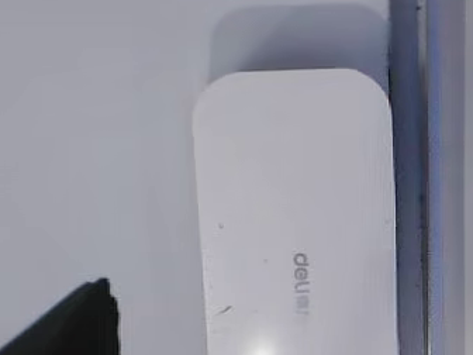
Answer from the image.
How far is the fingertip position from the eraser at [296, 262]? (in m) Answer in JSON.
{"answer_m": 0.119}
